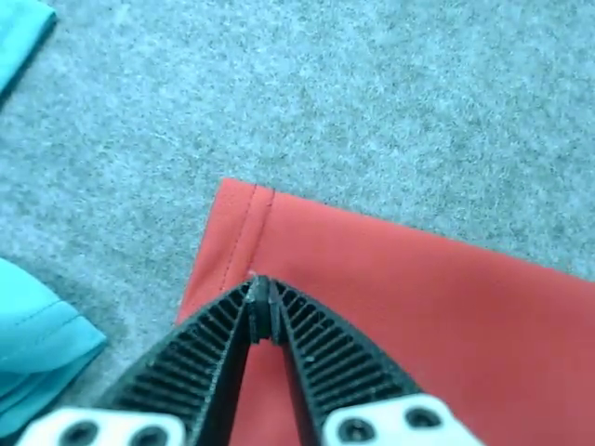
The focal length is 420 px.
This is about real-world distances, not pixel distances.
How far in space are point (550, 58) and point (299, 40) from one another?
10.6 centimetres

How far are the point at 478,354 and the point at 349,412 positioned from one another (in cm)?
8.6

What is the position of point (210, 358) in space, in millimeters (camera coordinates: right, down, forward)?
(-17, 31, 95)

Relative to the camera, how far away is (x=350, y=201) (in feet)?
0.516

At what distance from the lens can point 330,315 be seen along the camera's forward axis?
0.104 metres

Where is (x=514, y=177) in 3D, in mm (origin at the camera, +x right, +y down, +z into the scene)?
(88, -16, 166)

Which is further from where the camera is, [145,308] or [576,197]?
[576,197]

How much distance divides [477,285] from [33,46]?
17.9 centimetres

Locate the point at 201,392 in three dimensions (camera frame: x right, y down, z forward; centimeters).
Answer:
(-1.7, 3.4, 8.4)

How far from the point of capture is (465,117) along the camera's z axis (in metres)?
0.169

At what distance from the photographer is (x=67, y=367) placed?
0.134 metres

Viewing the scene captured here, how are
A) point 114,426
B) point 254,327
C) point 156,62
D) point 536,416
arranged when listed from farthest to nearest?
point 156,62
point 536,416
point 254,327
point 114,426

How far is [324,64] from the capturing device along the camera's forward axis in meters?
0.167

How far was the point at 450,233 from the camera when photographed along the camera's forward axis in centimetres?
15.9

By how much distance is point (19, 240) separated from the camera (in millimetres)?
143

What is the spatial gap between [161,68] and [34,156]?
2.15 inches

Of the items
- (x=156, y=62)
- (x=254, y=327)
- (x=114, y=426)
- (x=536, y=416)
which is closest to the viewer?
(x=114, y=426)

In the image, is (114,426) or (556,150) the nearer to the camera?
(114,426)

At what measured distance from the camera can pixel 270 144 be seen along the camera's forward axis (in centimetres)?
15.9

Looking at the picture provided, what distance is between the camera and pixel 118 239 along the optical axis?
0.146 m

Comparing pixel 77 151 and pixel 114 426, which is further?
pixel 77 151

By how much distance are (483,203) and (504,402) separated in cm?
7.0

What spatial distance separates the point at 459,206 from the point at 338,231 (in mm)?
50
